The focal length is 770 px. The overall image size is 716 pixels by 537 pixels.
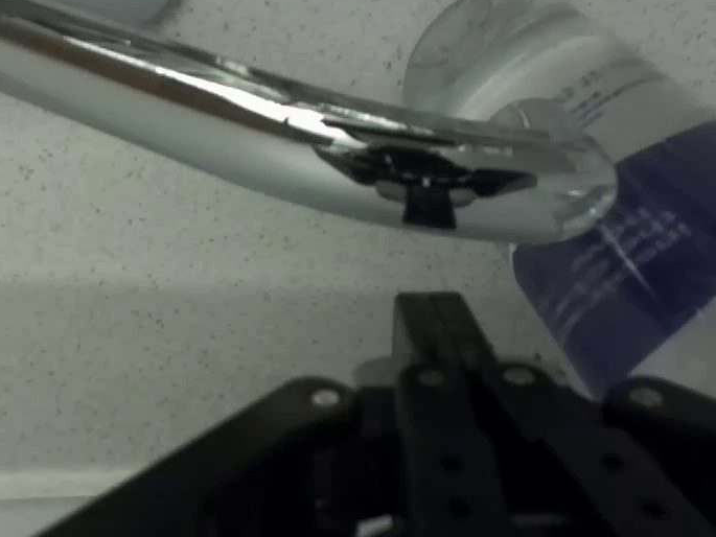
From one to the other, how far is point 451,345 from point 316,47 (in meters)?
0.17

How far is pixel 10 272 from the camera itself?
0.30 metres

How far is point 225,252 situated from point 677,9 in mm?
205

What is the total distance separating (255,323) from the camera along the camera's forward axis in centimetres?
32.7

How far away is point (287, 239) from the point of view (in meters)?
0.33

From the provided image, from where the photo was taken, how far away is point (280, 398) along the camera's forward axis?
4.78 inches

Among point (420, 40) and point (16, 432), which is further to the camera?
point (420, 40)

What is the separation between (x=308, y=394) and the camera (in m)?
0.12

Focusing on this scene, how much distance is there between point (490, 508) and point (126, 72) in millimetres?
105

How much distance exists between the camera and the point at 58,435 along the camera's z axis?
256 millimetres

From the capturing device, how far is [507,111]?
0.26 m

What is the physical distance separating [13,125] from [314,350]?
0.15 m

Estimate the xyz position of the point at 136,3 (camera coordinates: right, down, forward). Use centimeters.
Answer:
(-7.2, -8.7, 24.3)

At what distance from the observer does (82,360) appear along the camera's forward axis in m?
0.28

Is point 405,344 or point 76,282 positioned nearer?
point 405,344

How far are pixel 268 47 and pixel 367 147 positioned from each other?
0.467 feet

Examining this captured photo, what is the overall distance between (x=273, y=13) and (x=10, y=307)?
15.5cm

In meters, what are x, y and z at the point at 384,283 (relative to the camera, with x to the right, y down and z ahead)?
(0.012, 0.007, 0.361)

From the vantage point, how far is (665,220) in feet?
0.69

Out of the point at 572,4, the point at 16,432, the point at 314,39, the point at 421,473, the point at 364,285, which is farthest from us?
the point at 364,285

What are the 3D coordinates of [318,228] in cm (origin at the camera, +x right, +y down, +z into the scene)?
(-1.8, -1.8, 33.1)

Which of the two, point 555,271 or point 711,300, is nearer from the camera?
point 711,300

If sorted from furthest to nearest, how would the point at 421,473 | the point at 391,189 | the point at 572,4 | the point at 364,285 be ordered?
1. the point at 364,285
2. the point at 572,4
3. the point at 391,189
4. the point at 421,473
